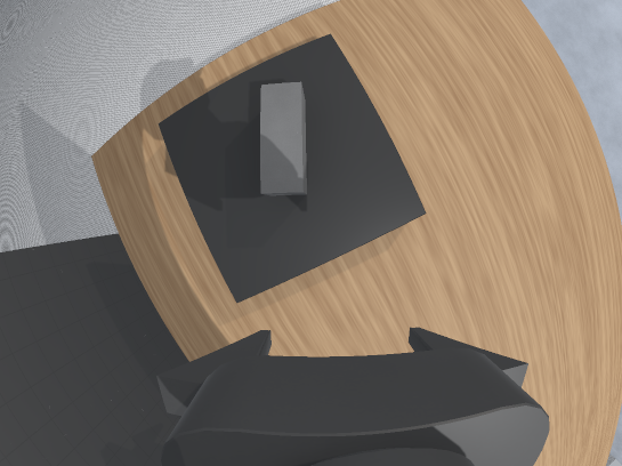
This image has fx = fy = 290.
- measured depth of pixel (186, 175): 239 millimetres
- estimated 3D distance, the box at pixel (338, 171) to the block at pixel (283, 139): 59 millimetres
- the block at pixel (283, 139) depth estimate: 194 millimetres
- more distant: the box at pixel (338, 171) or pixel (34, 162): pixel (34, 162)
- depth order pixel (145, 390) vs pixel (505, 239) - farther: pixel (145, 390)
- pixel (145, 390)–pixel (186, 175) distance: 527 millimetres
